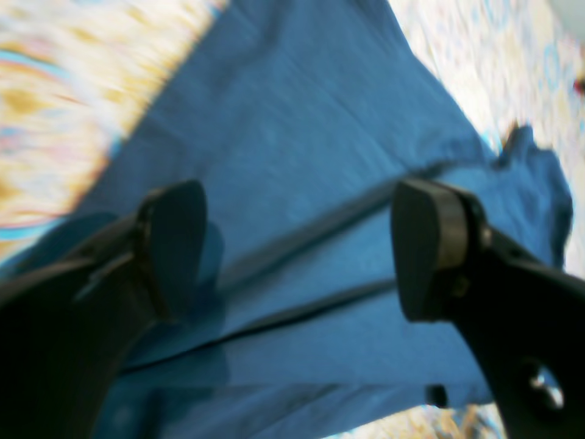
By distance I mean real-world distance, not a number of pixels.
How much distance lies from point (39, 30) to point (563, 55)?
2.952 ft

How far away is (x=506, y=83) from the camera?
492mm

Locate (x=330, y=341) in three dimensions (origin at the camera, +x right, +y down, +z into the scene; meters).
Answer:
(0.028, 0.088, 0.236)

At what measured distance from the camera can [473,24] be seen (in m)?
0.441

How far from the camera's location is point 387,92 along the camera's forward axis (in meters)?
0.315

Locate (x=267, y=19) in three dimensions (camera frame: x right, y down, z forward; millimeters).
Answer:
(-18, -149, 249)

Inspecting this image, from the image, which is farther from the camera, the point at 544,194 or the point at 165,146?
the point at 544,194

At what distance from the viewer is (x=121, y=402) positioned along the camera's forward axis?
0.584 feet

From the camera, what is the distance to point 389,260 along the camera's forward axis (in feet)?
0.943

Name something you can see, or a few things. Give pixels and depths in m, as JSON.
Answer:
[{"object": "t-shirt", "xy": [303, 122], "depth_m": 0.259}]

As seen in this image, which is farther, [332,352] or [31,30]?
[332,352]

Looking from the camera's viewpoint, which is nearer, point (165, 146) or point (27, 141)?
point (27, 141)

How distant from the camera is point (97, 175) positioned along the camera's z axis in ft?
0.594

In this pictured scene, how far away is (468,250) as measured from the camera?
2.93 inches

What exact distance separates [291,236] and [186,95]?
11.7 cm

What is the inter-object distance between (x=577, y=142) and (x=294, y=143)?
0.764 meters

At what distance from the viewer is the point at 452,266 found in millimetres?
76

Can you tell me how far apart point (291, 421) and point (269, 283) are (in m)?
0.101
